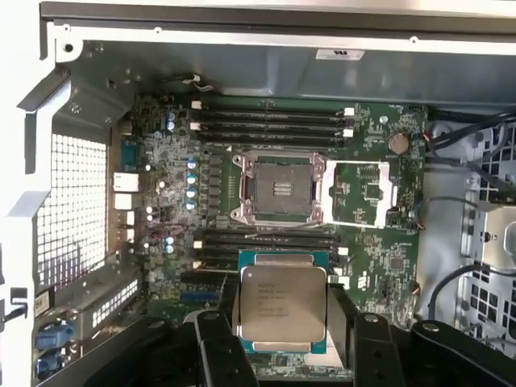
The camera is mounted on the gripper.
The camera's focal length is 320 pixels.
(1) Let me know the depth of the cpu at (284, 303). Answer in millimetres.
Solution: 159 millimetres
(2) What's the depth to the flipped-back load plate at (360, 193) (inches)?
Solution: 12.8 inches
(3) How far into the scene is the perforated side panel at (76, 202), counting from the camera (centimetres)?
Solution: 24.6 centimetres
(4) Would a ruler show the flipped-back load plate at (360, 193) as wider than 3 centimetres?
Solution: yes
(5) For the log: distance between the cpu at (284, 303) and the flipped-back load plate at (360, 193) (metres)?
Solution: 0.198 metres
